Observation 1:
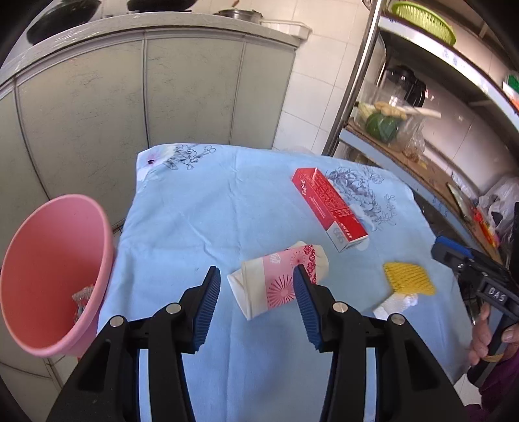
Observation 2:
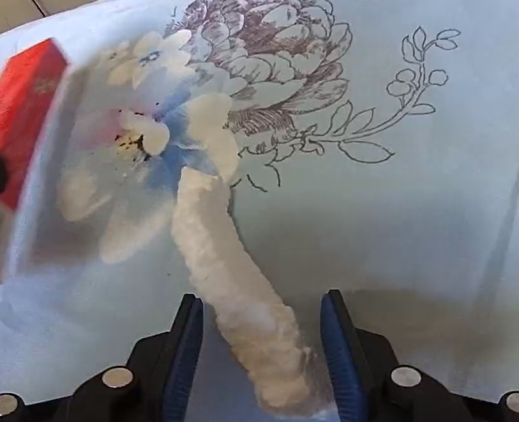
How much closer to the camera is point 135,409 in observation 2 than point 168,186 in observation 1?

0.176 meters

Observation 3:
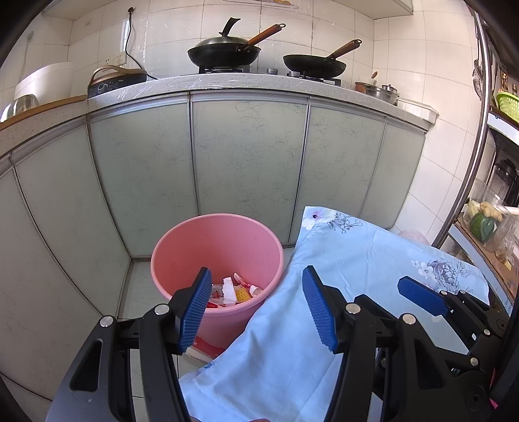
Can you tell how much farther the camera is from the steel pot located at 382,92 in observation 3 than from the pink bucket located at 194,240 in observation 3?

around 0.274 meters

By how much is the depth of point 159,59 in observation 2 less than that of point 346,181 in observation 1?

0.130 meters

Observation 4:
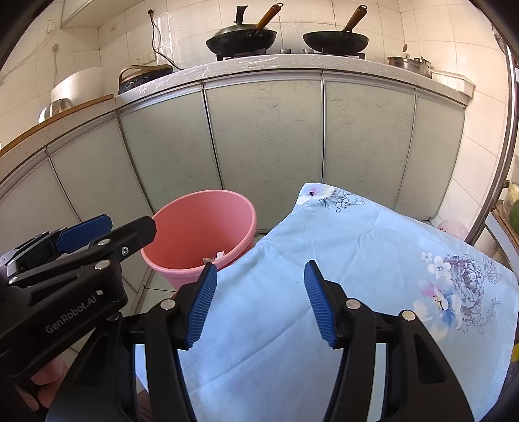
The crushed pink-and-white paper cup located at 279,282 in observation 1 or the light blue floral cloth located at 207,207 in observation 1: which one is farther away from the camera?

the light blue floral cloth

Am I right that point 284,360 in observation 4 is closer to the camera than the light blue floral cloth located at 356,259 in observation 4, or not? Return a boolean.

true

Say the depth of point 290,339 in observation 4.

around 0.190 meters

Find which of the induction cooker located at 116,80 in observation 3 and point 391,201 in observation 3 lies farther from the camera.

point 391,201 in observation 3

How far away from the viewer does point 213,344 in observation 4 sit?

around 0.188 meters

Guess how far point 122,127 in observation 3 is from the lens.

around 0.494 meters

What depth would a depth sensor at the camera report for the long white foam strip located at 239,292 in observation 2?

around 0.125 meters

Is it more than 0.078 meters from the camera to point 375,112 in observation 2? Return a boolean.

true

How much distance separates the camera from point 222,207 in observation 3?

around 0.772 meters

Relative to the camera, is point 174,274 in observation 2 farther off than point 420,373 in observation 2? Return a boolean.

true

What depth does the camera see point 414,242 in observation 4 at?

around 0.259 meters

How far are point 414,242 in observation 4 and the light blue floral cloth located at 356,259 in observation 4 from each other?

around 0.119 meters

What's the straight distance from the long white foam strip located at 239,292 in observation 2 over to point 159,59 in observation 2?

around 0.152 meters

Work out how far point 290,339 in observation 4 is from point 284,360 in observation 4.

around 0.027 meters

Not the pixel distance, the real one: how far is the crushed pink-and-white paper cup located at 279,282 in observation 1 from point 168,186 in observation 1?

around 0.191 meters

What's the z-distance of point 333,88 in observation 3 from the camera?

around 0.557 meters

